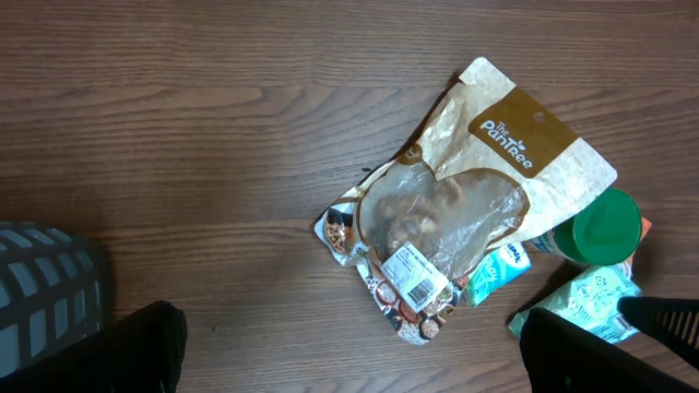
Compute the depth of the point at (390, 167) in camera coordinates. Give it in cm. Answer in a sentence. Along the camera's viewing axis, the point at (390, 167) is 33.2 cm out.
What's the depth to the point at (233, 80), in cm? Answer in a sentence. The z-distance from the camera to the point at (233, 80) is 32.1 cm.
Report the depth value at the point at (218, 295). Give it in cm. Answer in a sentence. The point at (218, 295) sits 32.4 cm from the camera.
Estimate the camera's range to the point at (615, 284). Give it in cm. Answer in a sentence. The point at (615, 284) is at a depth of 34.7 cm.
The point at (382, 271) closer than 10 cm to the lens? no
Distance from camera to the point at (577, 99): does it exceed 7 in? yes
